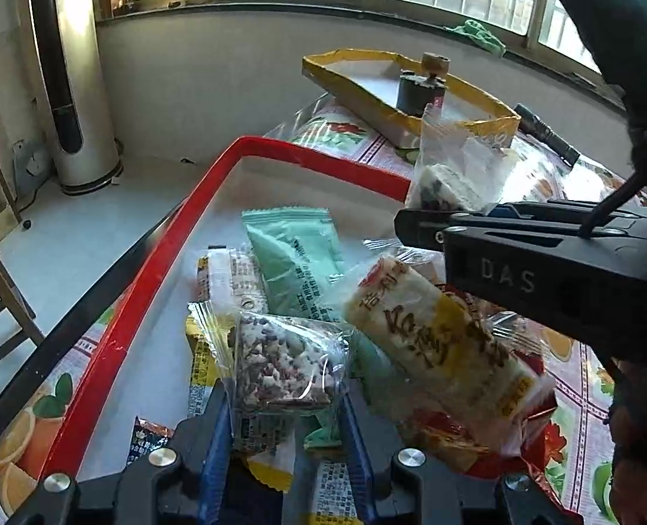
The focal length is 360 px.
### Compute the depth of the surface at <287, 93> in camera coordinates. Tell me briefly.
About 1.317 m.

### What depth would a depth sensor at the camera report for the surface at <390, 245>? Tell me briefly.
0.201 m.

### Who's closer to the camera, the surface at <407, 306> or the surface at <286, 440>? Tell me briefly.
Closer: the surface at <286, 440>

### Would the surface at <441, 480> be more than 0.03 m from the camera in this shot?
yes

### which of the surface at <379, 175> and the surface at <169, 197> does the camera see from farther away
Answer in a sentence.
That would be the surface at <169, 197>.

